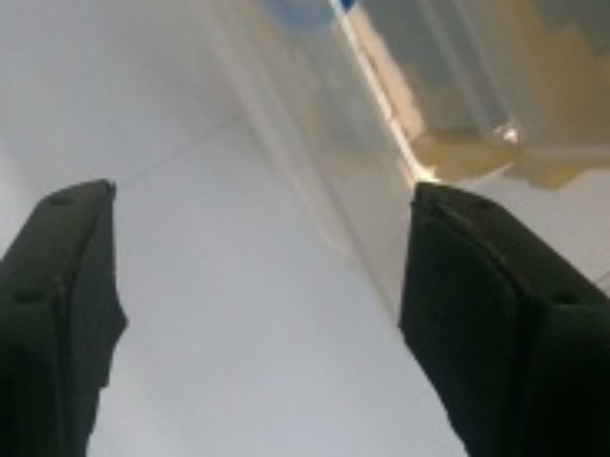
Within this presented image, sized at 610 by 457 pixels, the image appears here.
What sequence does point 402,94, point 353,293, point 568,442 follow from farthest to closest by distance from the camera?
point 353,293, point 402,94, point 568,442

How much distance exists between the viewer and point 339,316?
44.1cm

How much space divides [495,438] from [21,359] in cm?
5.4

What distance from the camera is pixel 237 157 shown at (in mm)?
409

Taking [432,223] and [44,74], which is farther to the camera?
[44,74]

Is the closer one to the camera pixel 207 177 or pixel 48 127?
pixel 48 127

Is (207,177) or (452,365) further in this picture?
(207,177)

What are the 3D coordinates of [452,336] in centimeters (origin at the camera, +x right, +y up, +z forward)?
(1.9, -1.4, 9.7)

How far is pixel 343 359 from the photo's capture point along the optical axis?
1.459ft

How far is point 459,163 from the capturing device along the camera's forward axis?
0.897 ft

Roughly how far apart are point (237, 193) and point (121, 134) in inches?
2.91

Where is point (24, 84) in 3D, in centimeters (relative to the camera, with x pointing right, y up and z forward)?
(-14.8, 7.7, 36.5)

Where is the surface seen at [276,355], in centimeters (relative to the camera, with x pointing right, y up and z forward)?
(-1.8, -7.5, 43.0)

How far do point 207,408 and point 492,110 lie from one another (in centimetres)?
25.8

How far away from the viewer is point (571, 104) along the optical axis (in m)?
0.204

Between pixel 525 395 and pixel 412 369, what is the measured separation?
1.271 feet

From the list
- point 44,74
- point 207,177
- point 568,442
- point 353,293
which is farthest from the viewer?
point 353,293

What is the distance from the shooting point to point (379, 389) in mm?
455

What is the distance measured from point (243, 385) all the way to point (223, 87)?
174 millimetres

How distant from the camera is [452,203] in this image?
10.3cm

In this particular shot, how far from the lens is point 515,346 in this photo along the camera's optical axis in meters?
0.082

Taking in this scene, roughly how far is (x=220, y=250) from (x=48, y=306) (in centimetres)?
33.9

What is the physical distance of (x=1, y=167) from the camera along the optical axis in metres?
0.365
